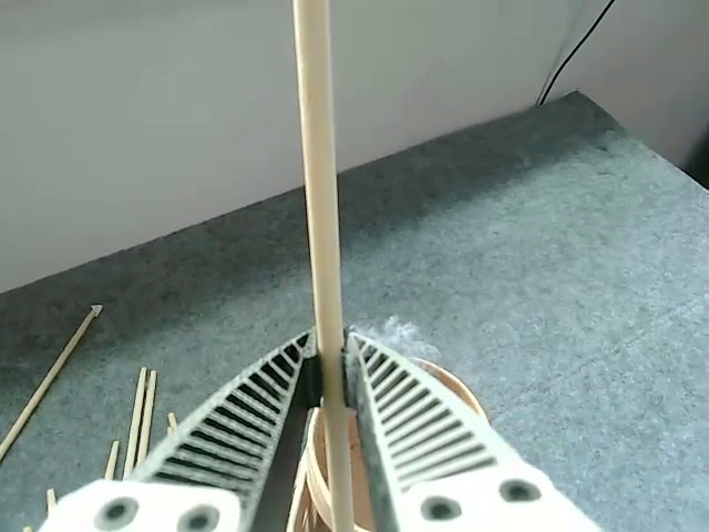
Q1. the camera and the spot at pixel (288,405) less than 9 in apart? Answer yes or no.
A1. Yes.

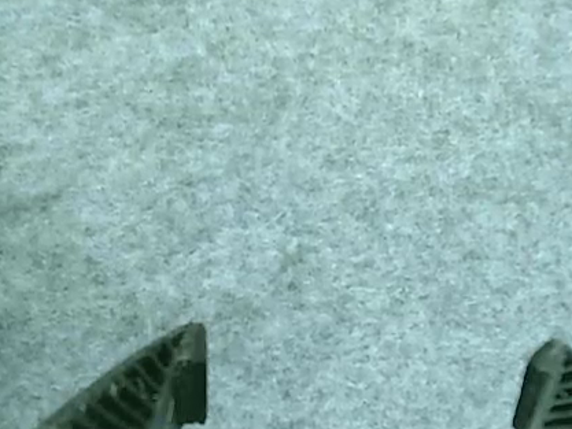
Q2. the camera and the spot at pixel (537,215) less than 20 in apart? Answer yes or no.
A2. Yes.

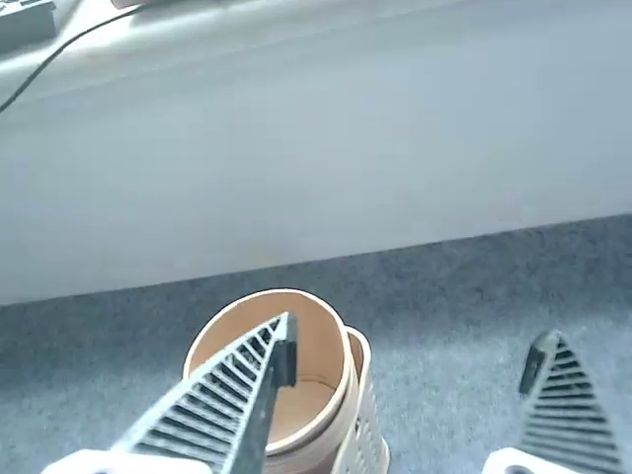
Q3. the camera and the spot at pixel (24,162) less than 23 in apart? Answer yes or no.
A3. Yes.

